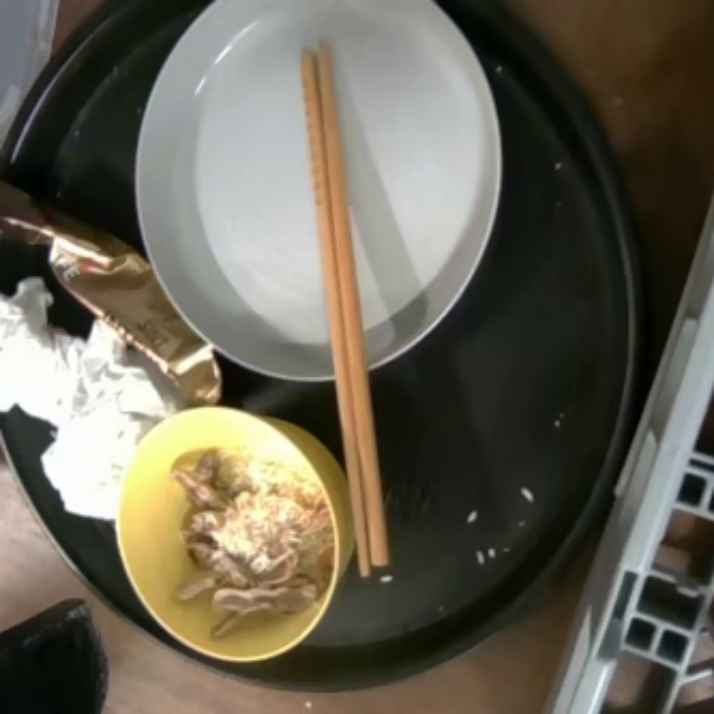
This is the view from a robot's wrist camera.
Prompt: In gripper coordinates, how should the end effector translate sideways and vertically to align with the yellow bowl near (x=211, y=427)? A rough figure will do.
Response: It's 11cm left and 9cm down.

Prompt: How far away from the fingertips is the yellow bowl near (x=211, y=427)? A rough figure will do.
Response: 27cm in a straight line.

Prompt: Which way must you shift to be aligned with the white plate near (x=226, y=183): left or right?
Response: Pretty sure it's left.

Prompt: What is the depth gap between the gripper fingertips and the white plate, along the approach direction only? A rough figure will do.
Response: That'd be 29cm.

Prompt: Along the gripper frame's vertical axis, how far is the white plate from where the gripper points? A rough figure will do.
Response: Roughly 2cm up.

